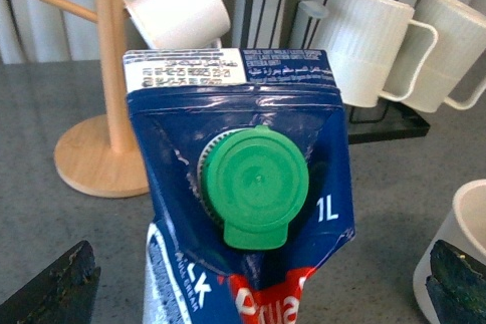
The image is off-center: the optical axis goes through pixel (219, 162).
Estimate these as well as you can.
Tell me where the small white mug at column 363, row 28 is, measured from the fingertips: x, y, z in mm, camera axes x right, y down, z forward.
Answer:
[117, -139, 249]
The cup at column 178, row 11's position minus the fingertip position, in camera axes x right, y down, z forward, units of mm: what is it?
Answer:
[-41, -138, 206]
